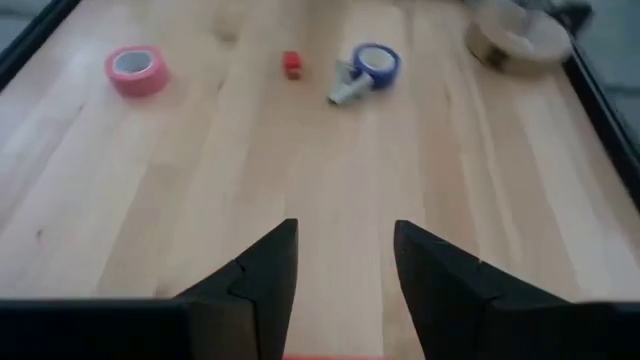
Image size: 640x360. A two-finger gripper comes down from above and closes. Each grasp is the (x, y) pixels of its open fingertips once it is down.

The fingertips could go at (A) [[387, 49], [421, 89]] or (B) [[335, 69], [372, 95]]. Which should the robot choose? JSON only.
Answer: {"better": "B", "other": "slips"}

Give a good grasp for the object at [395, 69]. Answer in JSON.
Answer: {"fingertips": [[345, 59], [390, 91]]}

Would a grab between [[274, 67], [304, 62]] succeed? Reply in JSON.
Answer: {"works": true}

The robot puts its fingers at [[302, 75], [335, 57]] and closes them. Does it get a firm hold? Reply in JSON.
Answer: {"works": false, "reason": "finger_hits_object"}

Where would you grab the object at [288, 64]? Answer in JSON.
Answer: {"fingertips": [[276, 71], [305, 64]]}

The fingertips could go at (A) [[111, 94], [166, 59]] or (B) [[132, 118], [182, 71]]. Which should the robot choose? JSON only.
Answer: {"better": "A", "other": "slips"}

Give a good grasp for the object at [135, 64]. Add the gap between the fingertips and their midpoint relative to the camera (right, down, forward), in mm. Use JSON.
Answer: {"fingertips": [[102, 86], [174, 66]], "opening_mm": 82, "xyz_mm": [-209, -121, 379]}

